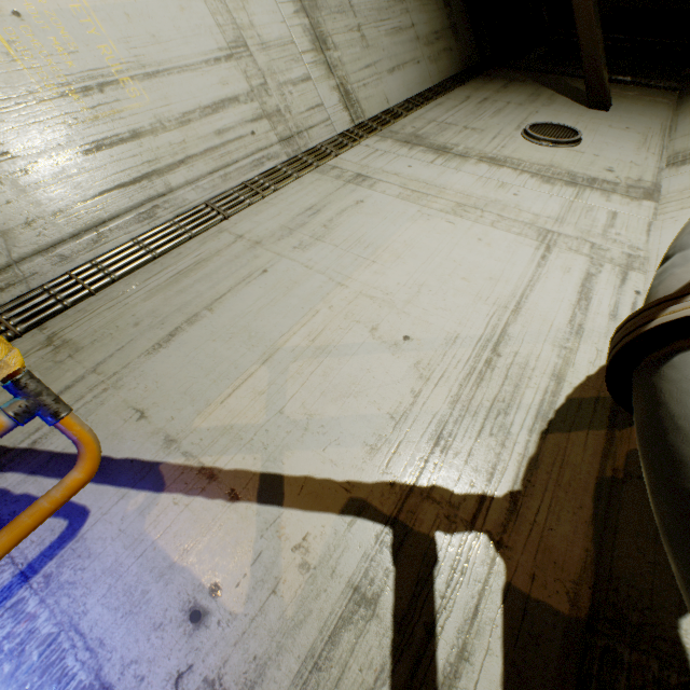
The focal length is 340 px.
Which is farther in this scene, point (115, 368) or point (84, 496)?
point (115, 368)

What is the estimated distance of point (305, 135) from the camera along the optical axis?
466 centimetres

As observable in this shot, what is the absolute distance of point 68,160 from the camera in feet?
9.62

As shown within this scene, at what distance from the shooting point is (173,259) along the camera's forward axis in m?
3.14

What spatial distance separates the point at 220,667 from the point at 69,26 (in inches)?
185

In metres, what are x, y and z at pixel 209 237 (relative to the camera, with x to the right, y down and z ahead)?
(-1.32, -1.05, 3.38)

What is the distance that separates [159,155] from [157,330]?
2011 mm

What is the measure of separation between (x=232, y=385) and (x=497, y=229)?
298cm

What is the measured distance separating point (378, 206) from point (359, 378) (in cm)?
233

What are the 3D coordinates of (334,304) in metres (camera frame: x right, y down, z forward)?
(-0.08, -0.32, 2.76)

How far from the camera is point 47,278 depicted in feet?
9.27

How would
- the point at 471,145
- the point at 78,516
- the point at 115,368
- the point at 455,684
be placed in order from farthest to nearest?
the point at 471,145, the point at 115,368, the point at 78,516, the point at 455,684

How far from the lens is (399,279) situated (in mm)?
2969

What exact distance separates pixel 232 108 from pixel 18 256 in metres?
2.69

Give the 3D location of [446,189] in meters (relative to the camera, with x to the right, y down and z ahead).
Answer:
(1.20, -1.84, 4.08)

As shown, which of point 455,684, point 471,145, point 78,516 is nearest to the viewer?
point 455,684

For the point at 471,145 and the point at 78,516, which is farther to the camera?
the point at 471,145

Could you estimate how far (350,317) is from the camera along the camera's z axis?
2.66 metres

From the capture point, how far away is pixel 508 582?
5.11 ft

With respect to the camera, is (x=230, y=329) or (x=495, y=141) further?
(x=495, y=141)

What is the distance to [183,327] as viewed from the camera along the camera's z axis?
259 centimetres

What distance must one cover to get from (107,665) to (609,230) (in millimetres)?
4872

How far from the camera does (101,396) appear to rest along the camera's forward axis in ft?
7.18
